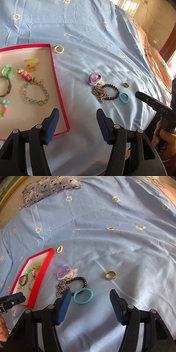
<question>If you stretched a string from the red tray at (50, 81) straight to pixel (108, 100), how long would it be?
(A) 0.073 m
(B) 0.157 m</question>
<answer>B</answer>
<question>If you stretched a string from pixel (113, 71) straight to pixel (107, 137), how long would it be?
(A) 0.285 m
(B) 0.167 m</question>
<answer>A</answer>
<question>If you stretched a string from pixel (81, 67) straight to pixel (82, 46), how long would it be?
(A) 0.271 m
(B) 0.060 m
(C) 0.127 m</question>
<answer>C</answer>
<question>If you stretched a string from pixel (47, 70) straight to pixel (30, 79), how long would it be?
(A) 0.179 m
(B) 0.054 m
(C) 0.099 m</question>
<answer>B</answer>
<question>Is the red tray at (50, 81) more distant from the camera than 0.5 m?
(A) Yes
(B) No</question>
<answer>B</answer>
<question>Which is the far one, pixel (82, 46) or pixel (81, 67)?
(A) pixel (81, 67)
(B) pixel (82, 46)</question>
<answer>B</answer>
<question>How far does pixel (47, 70) lie from the point of view of this shot?
(A) 0.472 m
(B) 0.312 m
(C) 0.206 m
(D) 0.713 m</question>
<answer>C</answer>
